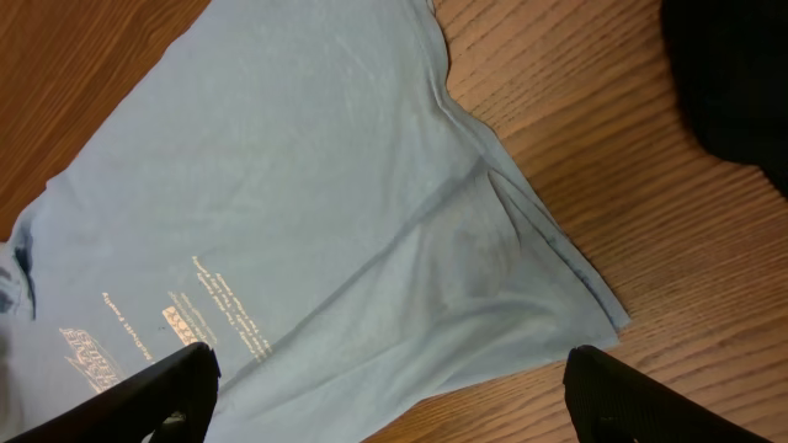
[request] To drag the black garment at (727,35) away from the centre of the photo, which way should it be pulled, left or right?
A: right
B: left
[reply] A: right
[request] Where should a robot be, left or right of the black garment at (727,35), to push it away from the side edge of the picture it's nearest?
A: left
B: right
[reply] B: right
